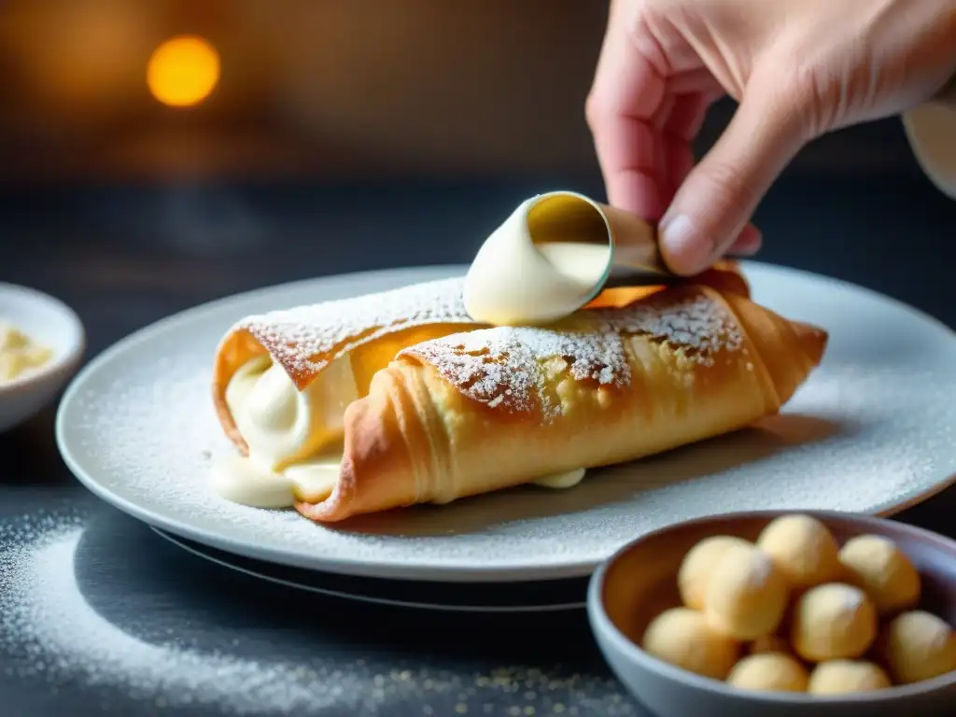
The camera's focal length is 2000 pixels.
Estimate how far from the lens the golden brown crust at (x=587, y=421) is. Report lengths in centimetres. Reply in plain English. The golden brown crust at (x=587, y=421) sits 66.4 cm from the camera.
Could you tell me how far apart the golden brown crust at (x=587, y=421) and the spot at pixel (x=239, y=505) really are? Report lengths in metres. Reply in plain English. The direct distance between the golden brown crust at (x=587, y=421) and the spot at pixel (x=239, y=505) works out to 0.118 m.
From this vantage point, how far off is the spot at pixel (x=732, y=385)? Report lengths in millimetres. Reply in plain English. The distance between the lens and the spot at pixel (x=732, y=385) is 698 mm.
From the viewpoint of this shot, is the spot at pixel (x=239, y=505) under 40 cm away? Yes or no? no
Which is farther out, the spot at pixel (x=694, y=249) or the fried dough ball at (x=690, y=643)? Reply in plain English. Seen from the camera, of the spot at pixel (x=694, y=249) and the fried dough ball at (x=690, y=643) the further one is the spot at pixel (x=694, y=249).
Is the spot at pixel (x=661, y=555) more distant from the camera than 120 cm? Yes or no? no
